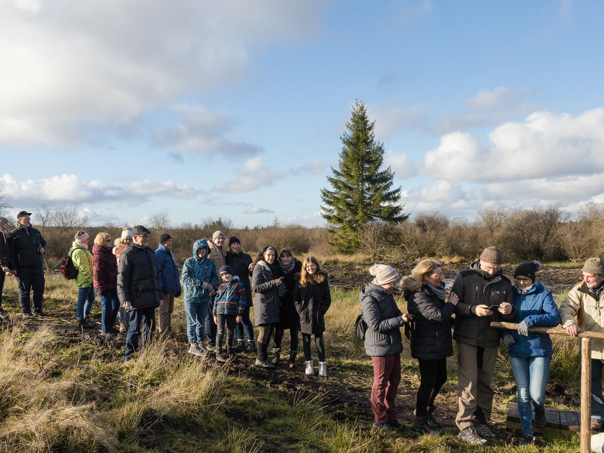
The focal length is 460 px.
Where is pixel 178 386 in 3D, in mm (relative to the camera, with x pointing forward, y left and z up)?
(4763, 1340, -1733)

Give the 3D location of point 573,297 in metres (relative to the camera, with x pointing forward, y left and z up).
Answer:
(5.24, -2.90, -0.77)

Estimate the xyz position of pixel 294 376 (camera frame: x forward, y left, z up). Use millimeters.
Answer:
(6535, 120, -2169)

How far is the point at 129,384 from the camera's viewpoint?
15.6 feet

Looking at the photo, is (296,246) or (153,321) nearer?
(153,321)

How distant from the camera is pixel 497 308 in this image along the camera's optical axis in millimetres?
4939

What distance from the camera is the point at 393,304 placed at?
197 inches

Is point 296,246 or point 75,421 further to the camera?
point 296,246

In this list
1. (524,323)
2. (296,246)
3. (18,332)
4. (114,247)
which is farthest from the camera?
(296,246)

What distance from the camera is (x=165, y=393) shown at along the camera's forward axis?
15.3ft

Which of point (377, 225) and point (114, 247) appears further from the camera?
point (377, 225)

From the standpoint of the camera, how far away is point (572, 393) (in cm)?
714

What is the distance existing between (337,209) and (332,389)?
28.4 m

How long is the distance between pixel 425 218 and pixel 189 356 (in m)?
28.8

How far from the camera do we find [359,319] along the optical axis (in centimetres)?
521

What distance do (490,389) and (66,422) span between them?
4387mm

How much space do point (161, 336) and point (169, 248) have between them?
1.45m

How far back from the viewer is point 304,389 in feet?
19.1

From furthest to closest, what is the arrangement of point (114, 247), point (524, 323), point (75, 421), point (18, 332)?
point (114, 247) > point (18, 332) > point (524, 323) > point (75, 421)

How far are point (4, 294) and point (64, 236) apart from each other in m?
25.8

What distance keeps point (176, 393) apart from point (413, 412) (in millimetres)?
3068

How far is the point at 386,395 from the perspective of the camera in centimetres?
499

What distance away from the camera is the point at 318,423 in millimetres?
4807
